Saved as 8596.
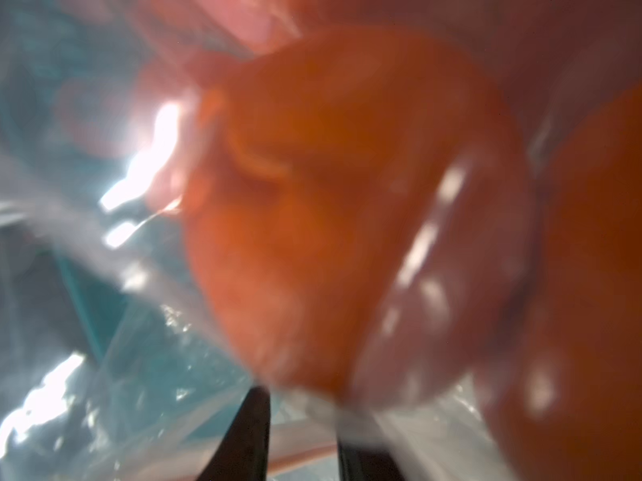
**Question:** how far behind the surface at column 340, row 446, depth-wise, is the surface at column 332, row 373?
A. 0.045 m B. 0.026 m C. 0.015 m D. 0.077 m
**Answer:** B

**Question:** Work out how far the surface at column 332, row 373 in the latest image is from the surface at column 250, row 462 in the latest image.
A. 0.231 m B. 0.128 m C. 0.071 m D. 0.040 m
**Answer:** D

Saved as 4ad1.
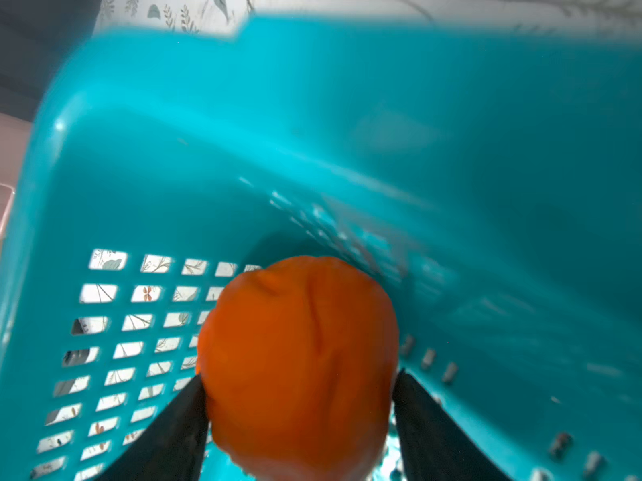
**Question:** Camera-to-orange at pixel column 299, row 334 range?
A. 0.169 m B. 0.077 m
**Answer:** B

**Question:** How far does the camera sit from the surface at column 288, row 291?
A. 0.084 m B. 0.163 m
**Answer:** A

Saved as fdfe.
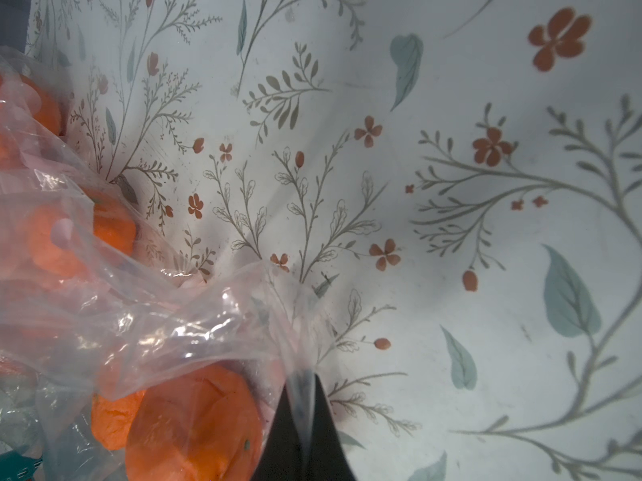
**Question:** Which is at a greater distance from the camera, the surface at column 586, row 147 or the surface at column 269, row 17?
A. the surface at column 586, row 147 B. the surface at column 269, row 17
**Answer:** B

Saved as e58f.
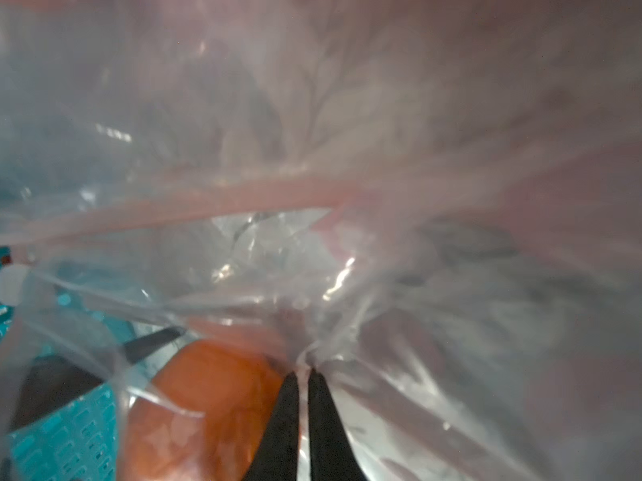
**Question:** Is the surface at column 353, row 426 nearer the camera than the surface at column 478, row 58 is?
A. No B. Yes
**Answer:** A

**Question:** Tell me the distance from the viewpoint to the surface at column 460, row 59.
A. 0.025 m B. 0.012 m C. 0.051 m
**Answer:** C

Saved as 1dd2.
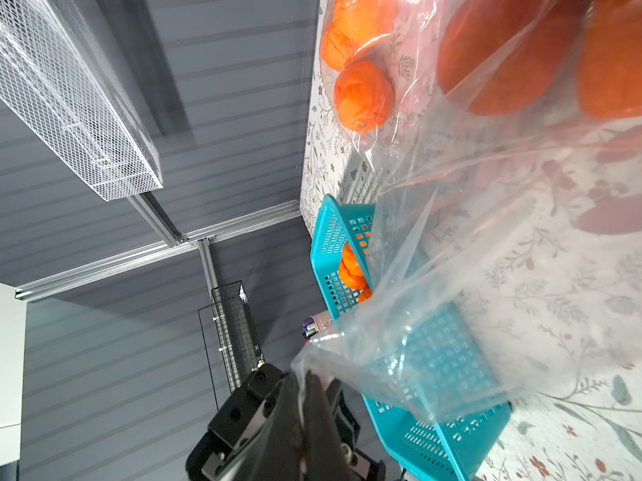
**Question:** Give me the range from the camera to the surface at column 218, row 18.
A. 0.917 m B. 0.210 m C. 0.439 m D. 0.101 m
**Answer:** C

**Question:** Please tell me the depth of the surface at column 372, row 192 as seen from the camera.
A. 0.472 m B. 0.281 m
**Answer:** A

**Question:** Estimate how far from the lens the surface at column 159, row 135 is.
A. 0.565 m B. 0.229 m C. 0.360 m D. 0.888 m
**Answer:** A

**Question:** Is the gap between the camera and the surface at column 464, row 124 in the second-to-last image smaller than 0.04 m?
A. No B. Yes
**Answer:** A

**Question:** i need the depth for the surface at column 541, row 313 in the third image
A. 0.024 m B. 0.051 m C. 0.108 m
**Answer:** C

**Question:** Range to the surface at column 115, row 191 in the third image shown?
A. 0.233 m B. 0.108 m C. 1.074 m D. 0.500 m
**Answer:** A

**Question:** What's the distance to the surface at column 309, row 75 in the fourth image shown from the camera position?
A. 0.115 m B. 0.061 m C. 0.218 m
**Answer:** B

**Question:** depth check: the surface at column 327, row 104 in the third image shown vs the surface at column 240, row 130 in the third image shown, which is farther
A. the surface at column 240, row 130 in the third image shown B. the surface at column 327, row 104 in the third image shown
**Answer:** A

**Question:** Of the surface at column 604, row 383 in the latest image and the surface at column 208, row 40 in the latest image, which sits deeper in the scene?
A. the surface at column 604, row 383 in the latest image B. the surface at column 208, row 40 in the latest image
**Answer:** B

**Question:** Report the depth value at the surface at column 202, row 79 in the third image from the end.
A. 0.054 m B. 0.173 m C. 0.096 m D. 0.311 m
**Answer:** B

